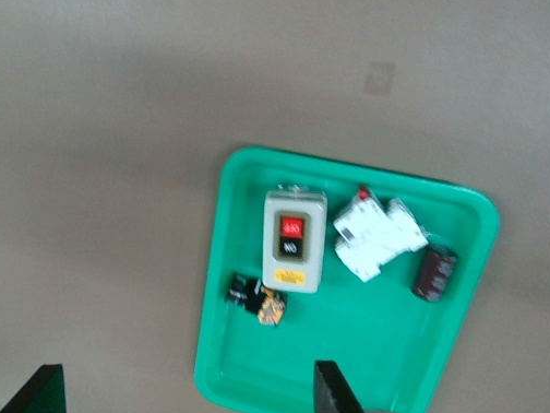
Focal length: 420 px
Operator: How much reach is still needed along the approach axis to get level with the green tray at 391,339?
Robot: 29.8 cm
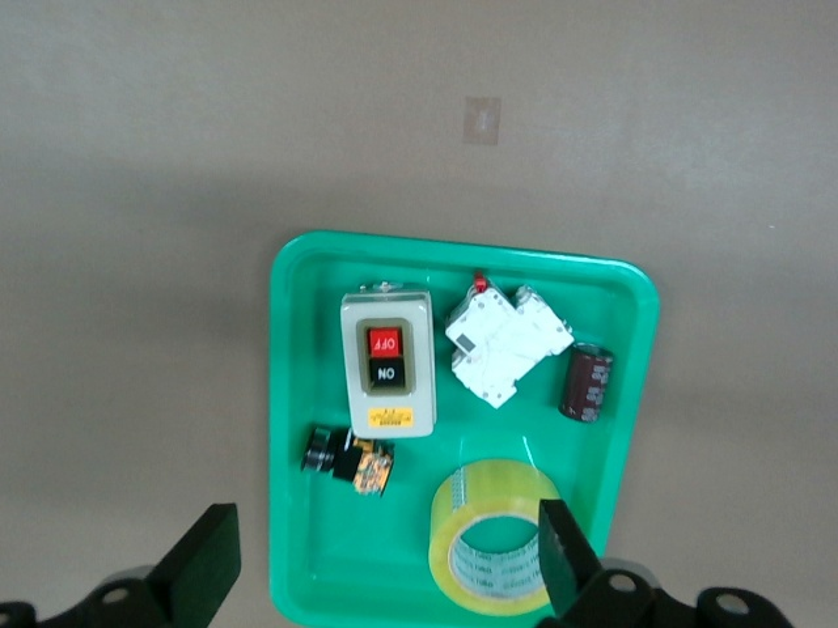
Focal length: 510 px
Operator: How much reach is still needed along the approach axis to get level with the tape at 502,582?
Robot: 22.4 cm
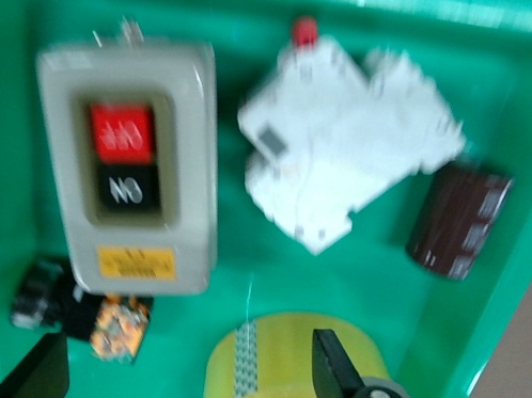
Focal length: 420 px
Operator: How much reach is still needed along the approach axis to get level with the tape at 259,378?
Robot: 3.3 cm
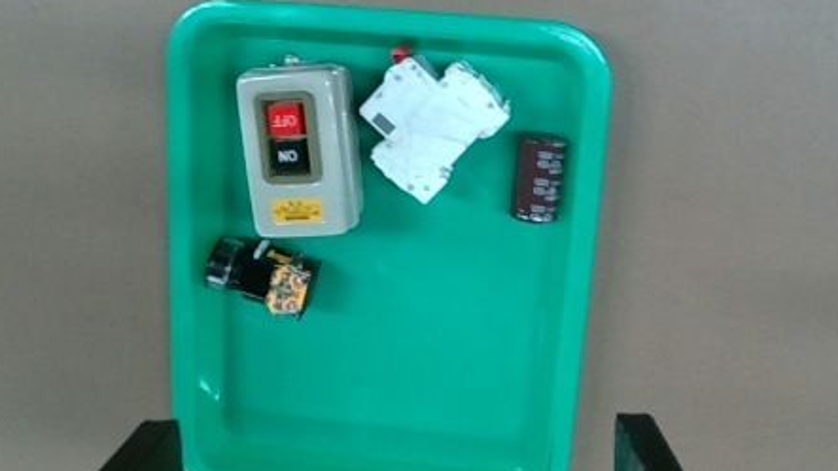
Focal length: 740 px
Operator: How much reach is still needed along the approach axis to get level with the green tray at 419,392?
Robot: 32.3 cm
